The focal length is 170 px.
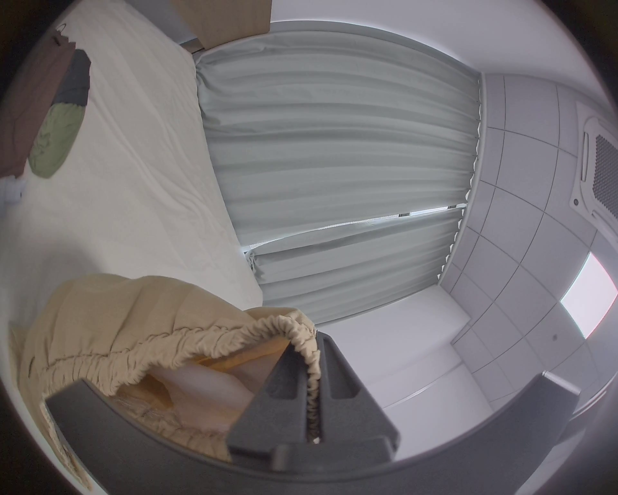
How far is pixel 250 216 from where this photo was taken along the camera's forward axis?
1.198 metres

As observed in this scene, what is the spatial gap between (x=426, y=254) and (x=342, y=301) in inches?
47.57

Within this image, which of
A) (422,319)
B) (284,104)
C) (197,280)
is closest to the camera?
(197,280)

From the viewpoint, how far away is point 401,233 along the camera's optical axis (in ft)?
4.965

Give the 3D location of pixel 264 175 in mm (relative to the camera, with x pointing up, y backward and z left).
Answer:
(487, -1050, 299)

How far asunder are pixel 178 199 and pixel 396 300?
258.6 cm

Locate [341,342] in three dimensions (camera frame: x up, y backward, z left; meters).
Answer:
(-1.177, -1.881, -0.410)

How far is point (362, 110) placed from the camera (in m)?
0.901

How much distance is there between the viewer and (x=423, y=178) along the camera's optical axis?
50.23 inches

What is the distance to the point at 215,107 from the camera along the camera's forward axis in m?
0.731

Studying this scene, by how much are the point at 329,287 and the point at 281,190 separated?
1.116 metres

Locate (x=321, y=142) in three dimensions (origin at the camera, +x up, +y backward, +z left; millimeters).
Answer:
(695, -991, -83)

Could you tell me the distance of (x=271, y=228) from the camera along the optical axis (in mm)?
1275

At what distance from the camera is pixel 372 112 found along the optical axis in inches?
35.93

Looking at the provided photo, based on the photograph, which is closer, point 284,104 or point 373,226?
point 284,104

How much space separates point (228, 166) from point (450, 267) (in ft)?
9.754

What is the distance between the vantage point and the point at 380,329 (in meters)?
1.936

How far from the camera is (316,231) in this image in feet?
4.466

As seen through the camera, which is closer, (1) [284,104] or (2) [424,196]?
(1) [284,104]

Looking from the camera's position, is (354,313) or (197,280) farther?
(354,313)

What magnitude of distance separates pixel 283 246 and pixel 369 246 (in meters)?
0.784

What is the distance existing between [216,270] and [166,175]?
1.590 feet

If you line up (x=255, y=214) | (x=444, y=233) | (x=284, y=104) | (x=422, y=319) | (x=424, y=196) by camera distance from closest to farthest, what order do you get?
(x=284, y=104), (x=255, y=214), (x=424, y=196), (x=444, y=233), (x=422, y=319)
